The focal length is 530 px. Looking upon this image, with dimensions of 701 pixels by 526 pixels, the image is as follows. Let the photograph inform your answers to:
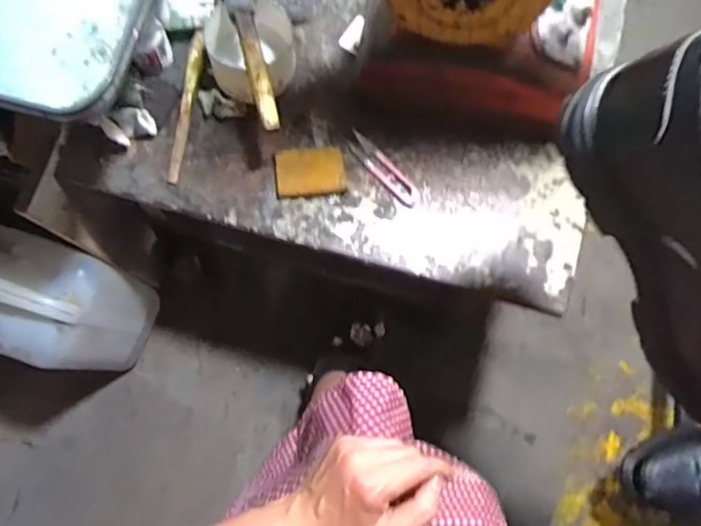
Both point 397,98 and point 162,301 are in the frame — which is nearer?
point 397,98

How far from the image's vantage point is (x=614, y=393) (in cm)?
90.6

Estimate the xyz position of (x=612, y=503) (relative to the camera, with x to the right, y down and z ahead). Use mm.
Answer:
(414, 383, 876)

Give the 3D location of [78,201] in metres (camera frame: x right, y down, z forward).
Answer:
(-0.315, -0.071, 0.583)

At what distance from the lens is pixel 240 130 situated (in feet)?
1.847

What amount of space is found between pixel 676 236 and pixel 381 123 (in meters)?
0.341

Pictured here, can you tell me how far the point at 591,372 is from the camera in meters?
0.918

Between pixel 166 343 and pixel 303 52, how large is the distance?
54.1cm

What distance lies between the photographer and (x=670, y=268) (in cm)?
29.7

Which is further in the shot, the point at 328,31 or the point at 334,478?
the point at 328,31

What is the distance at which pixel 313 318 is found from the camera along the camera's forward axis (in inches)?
35.61

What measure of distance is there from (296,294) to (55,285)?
38.8 cm

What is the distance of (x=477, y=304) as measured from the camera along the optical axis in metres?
0.911

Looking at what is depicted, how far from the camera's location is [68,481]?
0.826 metres

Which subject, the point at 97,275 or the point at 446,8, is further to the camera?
the point at 97,275

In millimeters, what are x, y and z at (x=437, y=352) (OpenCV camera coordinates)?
(146, 153, 914)

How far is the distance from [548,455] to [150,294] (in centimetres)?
70.6

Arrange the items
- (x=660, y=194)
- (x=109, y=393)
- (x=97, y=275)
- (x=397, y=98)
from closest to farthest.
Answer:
1. (x=660, y=194)
2. (x=397, y=98)
3. (x=97, y=275)
4. (x=109, y=393)

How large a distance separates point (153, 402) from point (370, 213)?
1.799ft

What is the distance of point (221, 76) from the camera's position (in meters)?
0.552

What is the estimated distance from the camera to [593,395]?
91.1 cm

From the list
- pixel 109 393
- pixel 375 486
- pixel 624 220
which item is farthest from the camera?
pixel 109 393

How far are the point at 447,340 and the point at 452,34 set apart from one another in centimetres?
55.3
